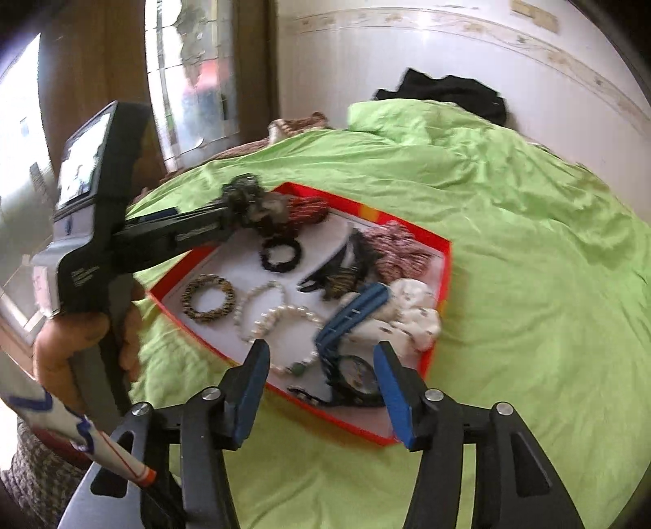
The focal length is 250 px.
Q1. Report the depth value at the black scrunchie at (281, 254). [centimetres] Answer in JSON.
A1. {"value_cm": 29.1}

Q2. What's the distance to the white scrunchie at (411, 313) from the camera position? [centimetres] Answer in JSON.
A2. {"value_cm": 20.8}

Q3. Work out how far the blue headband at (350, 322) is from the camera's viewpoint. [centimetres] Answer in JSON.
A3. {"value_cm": 16.4}

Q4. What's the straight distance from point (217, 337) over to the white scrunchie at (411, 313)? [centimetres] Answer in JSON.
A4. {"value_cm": 17.7}

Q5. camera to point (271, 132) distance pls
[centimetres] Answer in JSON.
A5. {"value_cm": 60.8}

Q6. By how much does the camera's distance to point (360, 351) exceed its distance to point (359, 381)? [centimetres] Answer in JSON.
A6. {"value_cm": 3.0}

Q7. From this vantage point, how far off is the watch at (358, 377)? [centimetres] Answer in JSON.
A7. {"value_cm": 17.3}

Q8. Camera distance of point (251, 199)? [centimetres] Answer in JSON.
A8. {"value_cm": 26.1}

